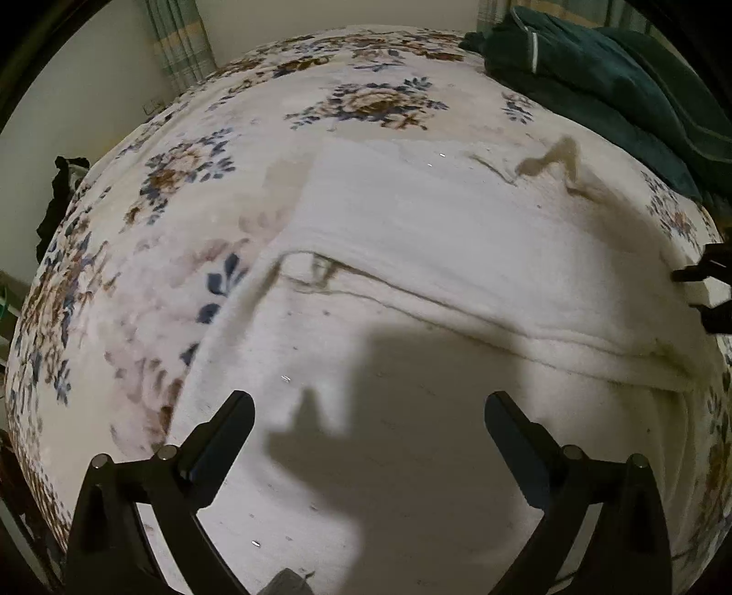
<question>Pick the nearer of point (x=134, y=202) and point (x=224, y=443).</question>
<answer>point (x=224, y=443)</answer>
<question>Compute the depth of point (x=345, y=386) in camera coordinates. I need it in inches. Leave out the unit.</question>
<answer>7</answer>
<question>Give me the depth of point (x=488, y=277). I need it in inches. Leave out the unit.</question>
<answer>8</answer>
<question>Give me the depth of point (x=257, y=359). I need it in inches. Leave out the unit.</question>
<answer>7</answer>
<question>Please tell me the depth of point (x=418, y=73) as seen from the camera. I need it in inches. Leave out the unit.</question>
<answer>16</answer>
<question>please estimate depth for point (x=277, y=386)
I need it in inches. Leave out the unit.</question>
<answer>7</answer>
